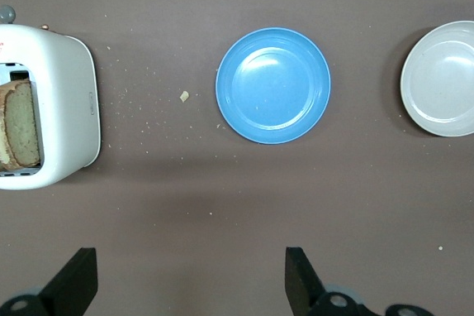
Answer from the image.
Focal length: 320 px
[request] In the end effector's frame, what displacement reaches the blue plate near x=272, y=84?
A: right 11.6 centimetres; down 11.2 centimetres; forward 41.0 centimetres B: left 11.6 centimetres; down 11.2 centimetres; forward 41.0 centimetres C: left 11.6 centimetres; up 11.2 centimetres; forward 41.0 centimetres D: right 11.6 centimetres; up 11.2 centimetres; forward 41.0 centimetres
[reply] D
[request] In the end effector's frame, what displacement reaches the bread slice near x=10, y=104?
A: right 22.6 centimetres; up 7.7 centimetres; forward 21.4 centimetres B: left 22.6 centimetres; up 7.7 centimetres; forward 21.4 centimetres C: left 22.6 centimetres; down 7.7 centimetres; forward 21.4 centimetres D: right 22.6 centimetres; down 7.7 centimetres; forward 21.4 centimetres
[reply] B
